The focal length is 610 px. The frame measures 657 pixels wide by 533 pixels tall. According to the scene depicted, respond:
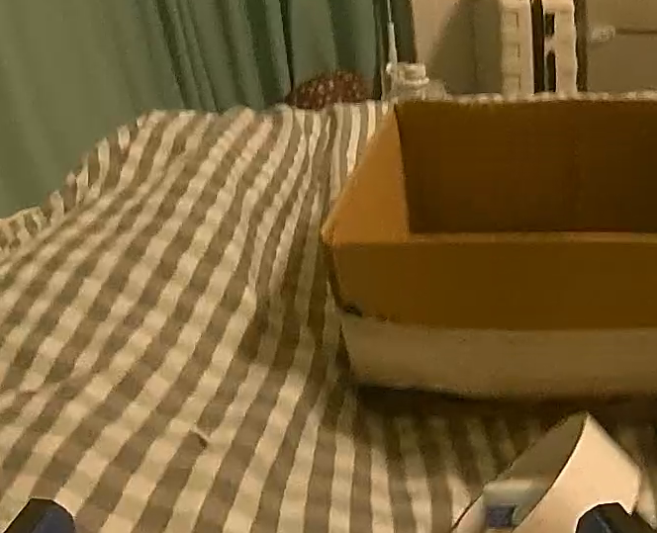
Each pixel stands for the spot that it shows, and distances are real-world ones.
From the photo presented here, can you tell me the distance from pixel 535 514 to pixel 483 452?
11.1cm

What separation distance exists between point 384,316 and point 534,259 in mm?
75

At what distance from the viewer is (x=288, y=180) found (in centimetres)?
44.4

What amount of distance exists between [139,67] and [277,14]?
0.666m

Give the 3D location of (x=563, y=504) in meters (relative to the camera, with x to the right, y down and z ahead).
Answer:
(0.076, 0.075, 0.174)

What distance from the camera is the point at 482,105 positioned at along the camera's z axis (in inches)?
15.47

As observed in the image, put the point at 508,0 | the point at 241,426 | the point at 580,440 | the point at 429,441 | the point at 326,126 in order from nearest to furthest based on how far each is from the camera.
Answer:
the point at 580,440 < the point at 241,426 < the point at 429,441 < the point at 326,126 < the point at 508,0

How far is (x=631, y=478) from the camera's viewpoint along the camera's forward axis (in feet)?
0.613

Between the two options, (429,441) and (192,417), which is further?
(429,441)

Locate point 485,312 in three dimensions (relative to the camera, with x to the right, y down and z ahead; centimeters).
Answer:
(6.9, 2.0, 26.0)

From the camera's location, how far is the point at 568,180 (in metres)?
0.403

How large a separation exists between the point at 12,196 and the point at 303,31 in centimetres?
160.2

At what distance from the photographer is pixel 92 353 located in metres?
0.252

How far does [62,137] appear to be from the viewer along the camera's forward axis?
124.8 cm

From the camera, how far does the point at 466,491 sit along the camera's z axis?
0.833 ft

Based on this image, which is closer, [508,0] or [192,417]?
[192,417]

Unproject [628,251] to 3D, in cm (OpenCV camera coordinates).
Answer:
(12.2, -0.9, 22.7)

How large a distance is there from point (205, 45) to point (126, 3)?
1.617ft

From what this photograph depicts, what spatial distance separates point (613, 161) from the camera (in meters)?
0.386

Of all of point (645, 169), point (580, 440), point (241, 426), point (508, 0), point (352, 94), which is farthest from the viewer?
point (352, 94)

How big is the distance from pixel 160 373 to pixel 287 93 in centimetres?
229.6

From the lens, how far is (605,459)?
187 mm
